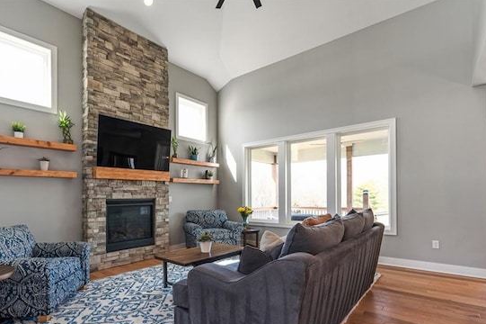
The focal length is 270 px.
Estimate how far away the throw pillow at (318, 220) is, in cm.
270.3
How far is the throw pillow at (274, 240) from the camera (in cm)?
229.4
